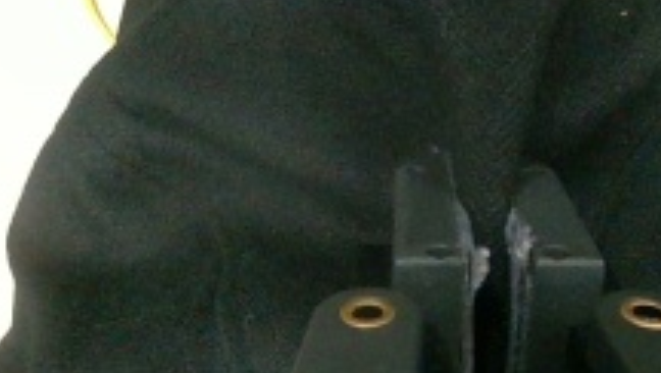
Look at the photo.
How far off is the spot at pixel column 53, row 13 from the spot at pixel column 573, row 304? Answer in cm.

Roughly 42.1cm.

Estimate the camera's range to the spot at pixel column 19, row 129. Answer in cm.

Close to 41.6cm.

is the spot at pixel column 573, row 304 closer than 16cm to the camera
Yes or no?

yes

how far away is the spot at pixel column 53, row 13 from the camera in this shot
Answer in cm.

42.9cm.

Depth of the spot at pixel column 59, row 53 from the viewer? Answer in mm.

About 425mm.

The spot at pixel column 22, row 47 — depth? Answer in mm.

Close to 425mm.

